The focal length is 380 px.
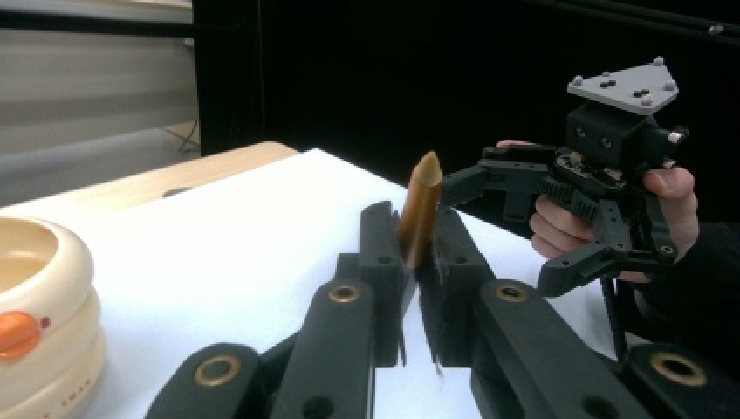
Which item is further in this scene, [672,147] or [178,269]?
[178,269]

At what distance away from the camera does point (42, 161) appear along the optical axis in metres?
1.441

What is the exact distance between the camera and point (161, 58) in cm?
153.8

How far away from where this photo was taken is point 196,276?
1.123ft

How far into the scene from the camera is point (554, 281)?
0.621ft

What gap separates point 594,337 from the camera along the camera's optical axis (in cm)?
38.3

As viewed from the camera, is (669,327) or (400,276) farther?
(669,327)

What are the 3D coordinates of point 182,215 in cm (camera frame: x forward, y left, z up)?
(41.7, 20.8, -0.7)

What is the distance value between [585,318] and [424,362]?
210mm

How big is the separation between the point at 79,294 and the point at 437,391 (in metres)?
0.245

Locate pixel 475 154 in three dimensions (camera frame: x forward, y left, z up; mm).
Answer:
(1183, -330, 172)

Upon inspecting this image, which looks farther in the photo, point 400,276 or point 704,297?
point 704,297

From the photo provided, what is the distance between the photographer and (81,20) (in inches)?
35.48

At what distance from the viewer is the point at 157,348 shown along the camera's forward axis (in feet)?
0.893

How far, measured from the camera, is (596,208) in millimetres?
231

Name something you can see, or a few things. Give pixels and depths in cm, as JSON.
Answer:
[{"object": "slim pencil-like stick", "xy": [419, 210], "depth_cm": 8.3}]

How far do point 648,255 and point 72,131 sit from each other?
1.703 meters

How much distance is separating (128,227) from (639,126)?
1.433 feet
